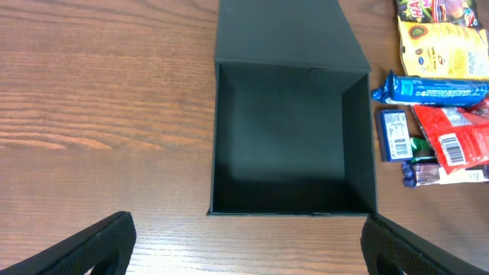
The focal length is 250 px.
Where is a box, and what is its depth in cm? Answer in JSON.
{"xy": [294, 163], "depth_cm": 36.6}
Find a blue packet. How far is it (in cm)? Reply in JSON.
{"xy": [405, 90], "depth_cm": 35.5}
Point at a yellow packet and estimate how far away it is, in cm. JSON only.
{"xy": [444, 46], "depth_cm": 38.5}
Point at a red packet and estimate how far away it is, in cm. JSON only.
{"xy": [455, 129], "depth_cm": 34.6}
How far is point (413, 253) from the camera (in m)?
0.067
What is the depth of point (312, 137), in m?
0.376
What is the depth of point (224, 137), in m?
0.364
